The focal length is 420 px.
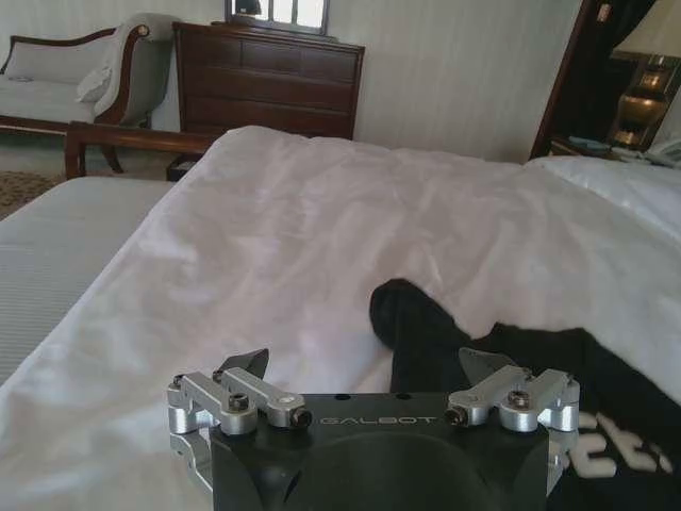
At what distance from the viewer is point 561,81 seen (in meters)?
3.146

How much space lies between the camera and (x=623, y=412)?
1.467 ft

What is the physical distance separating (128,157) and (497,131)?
2.818 meters

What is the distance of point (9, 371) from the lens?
2.033ft

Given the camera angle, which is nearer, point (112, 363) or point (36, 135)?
point (112, 363)

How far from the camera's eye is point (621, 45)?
201.5 cm

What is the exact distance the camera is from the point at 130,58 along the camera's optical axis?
2309mm

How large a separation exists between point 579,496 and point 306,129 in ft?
8.999

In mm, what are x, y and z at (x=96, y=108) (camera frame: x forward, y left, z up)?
(2440, 1444, 899)

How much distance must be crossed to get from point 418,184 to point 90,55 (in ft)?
9.347

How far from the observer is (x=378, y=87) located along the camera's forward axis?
3.189 metres

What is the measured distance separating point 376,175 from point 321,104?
1884 mm

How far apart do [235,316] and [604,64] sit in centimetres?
362.4

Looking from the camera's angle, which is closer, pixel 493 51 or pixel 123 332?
pixel 123 332

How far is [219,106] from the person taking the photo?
8.906 feet

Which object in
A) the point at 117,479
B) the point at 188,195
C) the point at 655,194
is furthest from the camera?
the point at 655,194

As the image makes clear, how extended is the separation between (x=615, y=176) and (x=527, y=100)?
2410mm

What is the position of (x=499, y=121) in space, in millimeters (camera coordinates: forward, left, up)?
(3380, -1271, 1128)

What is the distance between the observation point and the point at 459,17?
299.9 centimetres

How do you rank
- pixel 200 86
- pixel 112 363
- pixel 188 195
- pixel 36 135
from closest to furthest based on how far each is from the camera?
pixel 112 363, pixel 188 195, pixel 200 86, pixel 36 135

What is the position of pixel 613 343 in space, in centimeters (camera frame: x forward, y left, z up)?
(56.7, -36.9, -11.2)

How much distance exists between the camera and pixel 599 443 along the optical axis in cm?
38.2

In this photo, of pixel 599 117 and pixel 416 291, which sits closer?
pixel 416 291
